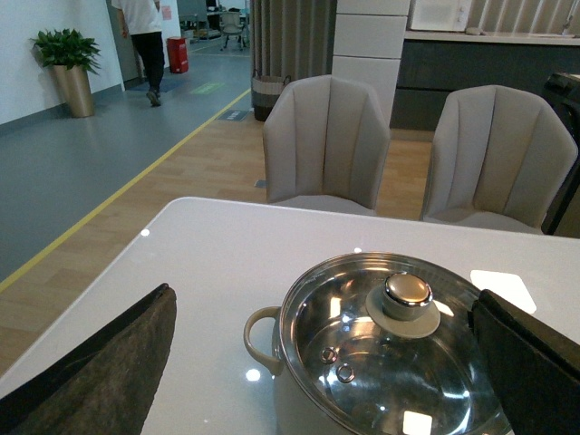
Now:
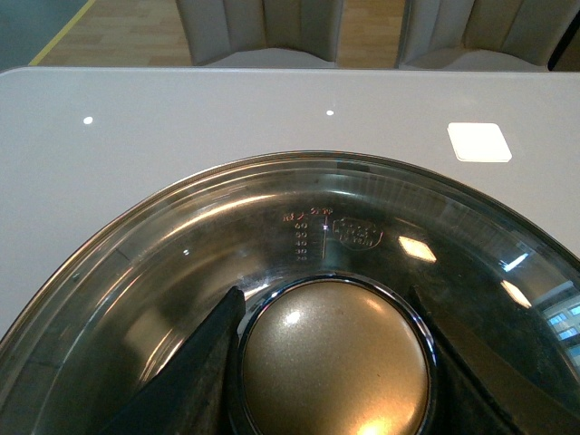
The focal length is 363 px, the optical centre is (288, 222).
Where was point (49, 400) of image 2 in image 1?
[298, 321]
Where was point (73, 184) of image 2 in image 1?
[228, 265]
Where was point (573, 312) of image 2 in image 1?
hidden
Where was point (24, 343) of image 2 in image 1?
[292, 299]
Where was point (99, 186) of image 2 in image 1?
[243, 268]
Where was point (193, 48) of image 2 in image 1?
[270, 190]
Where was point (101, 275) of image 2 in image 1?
[309, 286]
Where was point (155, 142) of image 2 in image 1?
[274, 248]
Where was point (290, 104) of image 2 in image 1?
[355, 235]
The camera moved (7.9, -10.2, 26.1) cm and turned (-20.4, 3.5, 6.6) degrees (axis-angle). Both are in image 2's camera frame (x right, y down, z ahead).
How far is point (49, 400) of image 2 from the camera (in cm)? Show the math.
In image 1: (298, 321)
Lens distortion: small
Without the rotation = (298, 321) rotated by (20.4, -3.5, -6.6) degrees = (279, 189)
Disparity in x = 279 - 49 = 230 px
Pixels from centre = 279 - 288 = -9 px
Depth = (focal length * move right - pixels from centre * move ahead) / disparity = (363 * 7.9 - (-9) * 26.1) / 230 = (2867.7 - (-234.9)) / 230 = 3102.6 / 230 = 13.5 cm
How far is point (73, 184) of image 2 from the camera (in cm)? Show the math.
In image 1: (228, 265)
Lens distortion: small
Without the rotation = (228, 265) rotated by (20.4, -3.5, -6.6) degrees = (201, 142)
Disparity in x = 201 - 73 = 128 px
Pixels from centre = 201 - 288 = -87 px
Depth = (focal length * move right - pixels from centre * move ahead) / disparity = (363 * 7.9 - (-87) * 26.1) / 128 = (2867.7 - (-2270.7)) / 128 = 5138.4 / 128 = 40.1 cm
